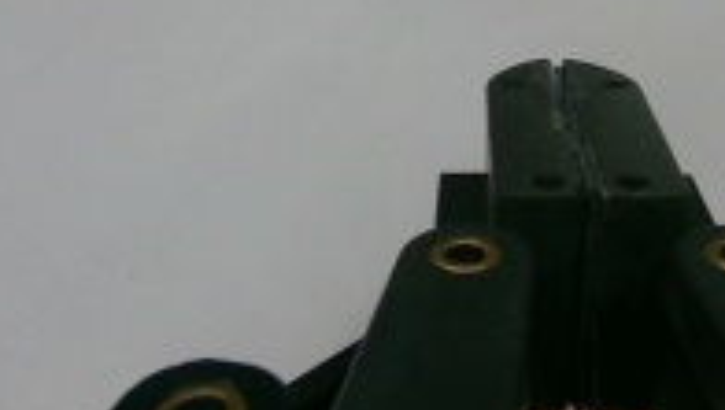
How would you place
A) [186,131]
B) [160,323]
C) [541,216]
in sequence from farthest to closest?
[186,131] > [160,323] > [541,216]

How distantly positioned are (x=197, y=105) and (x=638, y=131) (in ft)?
0.41

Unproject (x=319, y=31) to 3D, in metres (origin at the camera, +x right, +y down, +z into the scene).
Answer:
(-0.010, -0.042, 0.196)

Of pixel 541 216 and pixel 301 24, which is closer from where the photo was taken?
pixel 541 216

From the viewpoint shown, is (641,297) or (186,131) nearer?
(641,297)

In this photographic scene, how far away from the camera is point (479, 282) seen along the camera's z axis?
0.07 meters

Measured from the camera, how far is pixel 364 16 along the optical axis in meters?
0.20

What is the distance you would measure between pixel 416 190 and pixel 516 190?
86 millimetres

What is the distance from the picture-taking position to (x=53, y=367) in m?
0.17

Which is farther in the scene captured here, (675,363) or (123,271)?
(123,271)

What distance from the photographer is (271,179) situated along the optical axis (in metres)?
0.18

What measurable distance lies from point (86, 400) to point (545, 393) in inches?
4.20

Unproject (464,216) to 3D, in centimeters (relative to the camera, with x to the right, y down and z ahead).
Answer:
(1.2, 0.1, 9.1)

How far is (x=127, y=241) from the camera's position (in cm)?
17.9

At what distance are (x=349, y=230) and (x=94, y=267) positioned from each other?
0.05m

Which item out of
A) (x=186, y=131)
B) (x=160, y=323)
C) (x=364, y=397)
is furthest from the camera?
(x=186, y=131)

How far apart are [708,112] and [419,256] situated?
109 millimetres

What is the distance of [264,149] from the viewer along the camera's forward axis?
18.2cm

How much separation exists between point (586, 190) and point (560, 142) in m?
0.01

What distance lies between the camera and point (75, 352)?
16.9 centimetres

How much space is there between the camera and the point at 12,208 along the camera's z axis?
19.1 cm

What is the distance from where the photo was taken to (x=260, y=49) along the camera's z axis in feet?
0.65

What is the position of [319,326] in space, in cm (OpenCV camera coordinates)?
(-0.7, 2.3, 15.8)
